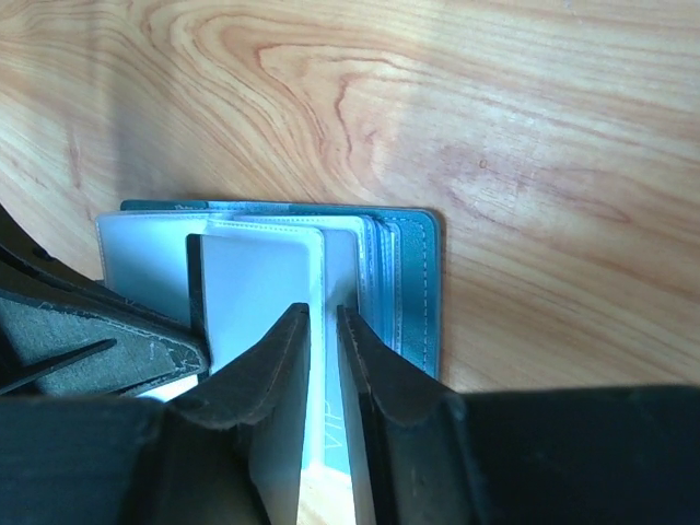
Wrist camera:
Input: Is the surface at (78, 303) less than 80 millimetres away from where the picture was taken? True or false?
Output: False.
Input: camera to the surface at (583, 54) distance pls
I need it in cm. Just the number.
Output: 10.6
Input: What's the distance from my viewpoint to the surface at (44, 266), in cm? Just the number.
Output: 18.3
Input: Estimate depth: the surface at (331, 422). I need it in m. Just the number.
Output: 0.163
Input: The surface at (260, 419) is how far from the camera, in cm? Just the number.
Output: 6.3
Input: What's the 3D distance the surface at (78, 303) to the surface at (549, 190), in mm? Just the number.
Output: 164
